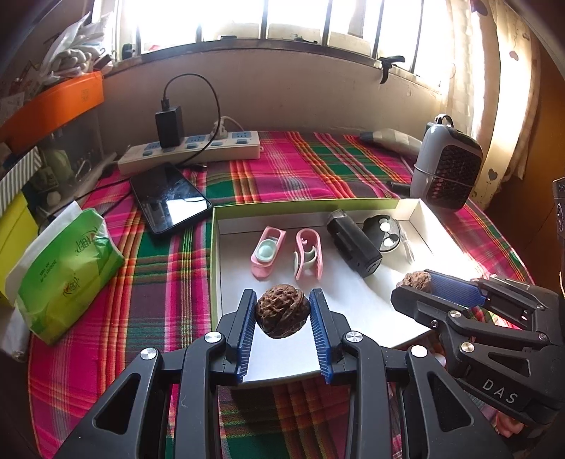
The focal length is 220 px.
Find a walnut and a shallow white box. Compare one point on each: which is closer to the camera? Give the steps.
Walnut: pixel (283, 309), depth ≈ 10.5 cm
Shallow white box: pixel (363, 300), depth ≈ 17.3 cm
Comparison: 10.5 < 17.3
Closer to the camera: walnut
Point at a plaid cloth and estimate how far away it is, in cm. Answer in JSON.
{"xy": [155, 302], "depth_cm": 15.7}
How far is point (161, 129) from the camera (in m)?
0.281
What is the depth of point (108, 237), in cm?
15.3
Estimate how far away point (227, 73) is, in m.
0.350
